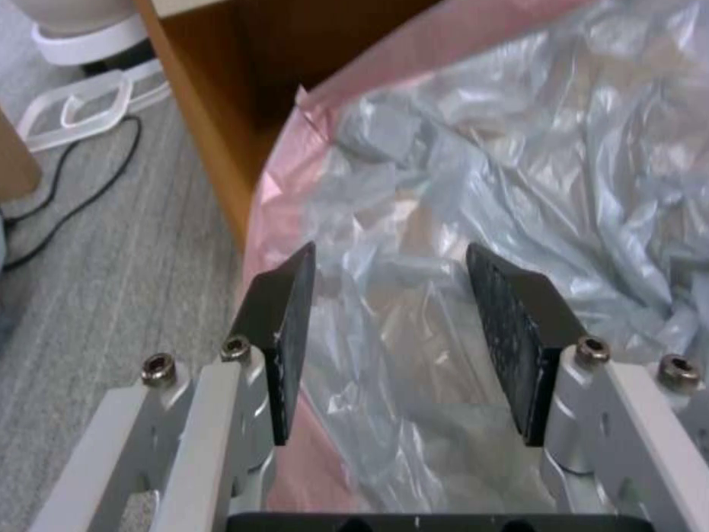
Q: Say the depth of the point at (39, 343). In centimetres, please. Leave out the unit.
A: 52.3
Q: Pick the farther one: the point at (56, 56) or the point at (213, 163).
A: point at (56, 56)
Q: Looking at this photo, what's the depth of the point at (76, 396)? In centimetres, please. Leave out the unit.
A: 46.8
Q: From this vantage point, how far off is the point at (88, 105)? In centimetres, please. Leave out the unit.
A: 85.0
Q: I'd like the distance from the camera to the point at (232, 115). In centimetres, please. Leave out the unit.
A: 45.9
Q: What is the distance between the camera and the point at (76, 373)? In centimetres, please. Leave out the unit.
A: 48.7
